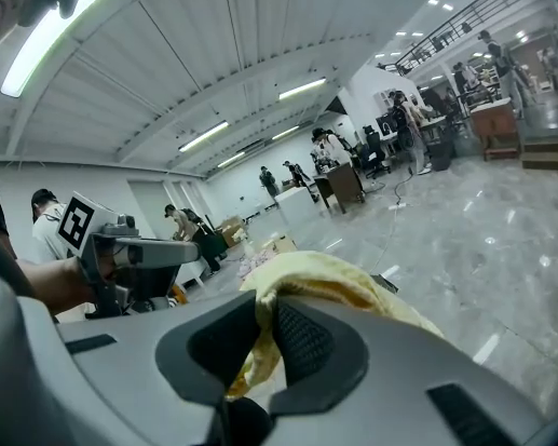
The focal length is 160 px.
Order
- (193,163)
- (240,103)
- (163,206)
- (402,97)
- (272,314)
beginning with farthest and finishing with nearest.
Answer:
(193,163)
(163,206)
(240,103)
(402,97)
(272,314)

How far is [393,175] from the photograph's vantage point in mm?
3019

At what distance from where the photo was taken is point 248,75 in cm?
202.2

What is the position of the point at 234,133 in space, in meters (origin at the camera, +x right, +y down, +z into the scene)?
(-1.198, -2.453, 4.022)

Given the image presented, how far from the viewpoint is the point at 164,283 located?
20.3 cm

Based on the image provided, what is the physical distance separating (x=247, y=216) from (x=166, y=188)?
99.29 inches

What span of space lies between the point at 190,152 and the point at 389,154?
5.206 meters

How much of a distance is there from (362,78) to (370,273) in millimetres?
5468

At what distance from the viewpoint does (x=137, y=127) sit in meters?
1.897

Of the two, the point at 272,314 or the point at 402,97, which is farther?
the point at 402,97

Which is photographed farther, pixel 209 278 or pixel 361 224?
pixel 209 278

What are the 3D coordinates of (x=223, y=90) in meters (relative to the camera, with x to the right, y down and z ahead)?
(-0.852, -2.098, 2.051)

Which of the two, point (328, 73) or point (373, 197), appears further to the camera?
point (328, 73)

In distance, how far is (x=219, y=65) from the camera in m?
1.667

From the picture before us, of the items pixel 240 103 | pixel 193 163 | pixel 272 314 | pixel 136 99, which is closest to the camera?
pixel 272 314

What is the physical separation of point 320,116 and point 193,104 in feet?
13.400

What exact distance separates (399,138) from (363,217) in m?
1.871

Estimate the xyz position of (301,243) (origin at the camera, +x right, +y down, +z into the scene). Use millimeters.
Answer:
(352, 320, 2539)

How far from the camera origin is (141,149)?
247.5 centimetres

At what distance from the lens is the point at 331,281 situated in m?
0.110

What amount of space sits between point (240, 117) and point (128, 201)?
3.170 m

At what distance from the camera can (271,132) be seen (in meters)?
4.601

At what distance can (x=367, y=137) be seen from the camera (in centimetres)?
357.5
